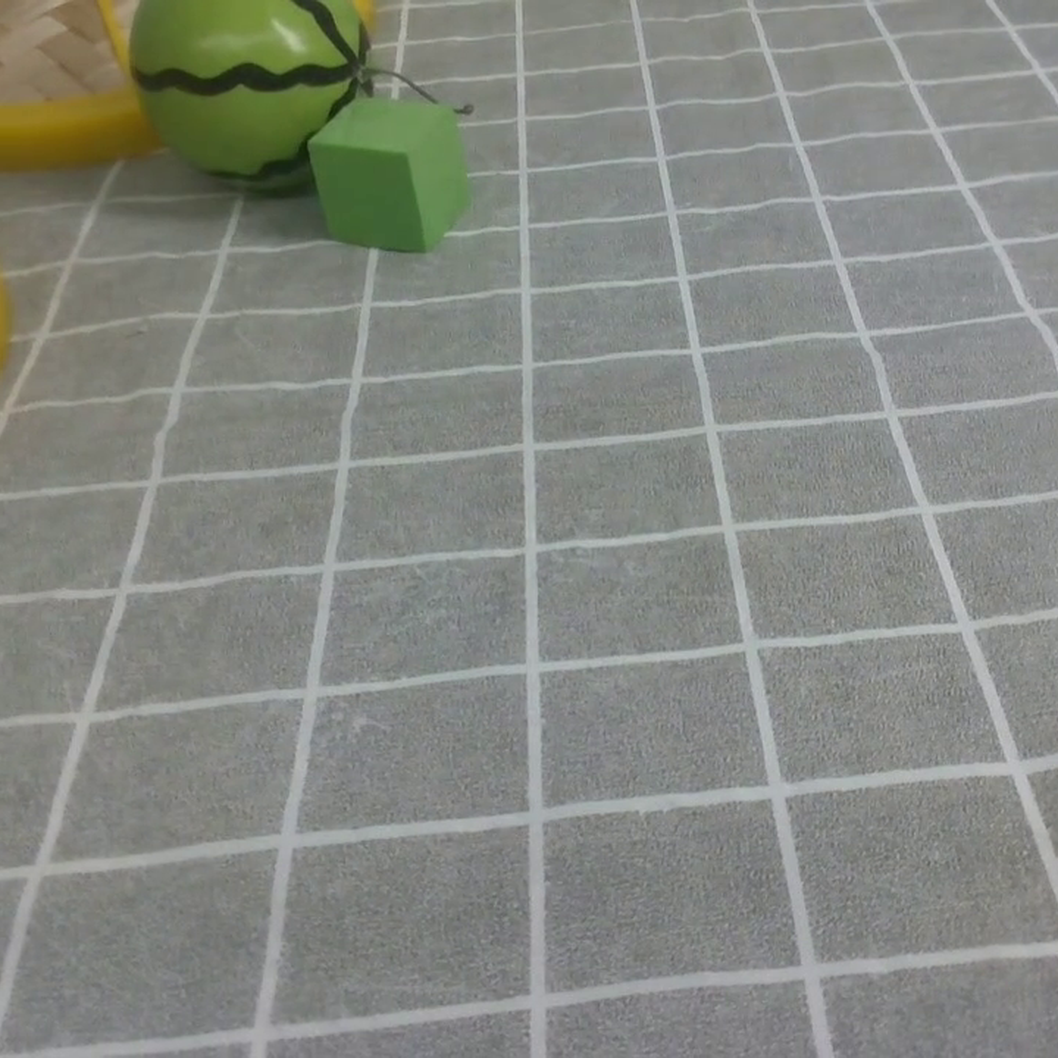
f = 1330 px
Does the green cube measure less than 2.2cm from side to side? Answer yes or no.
no
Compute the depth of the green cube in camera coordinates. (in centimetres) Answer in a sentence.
The green cube sits about 40.7cm away.
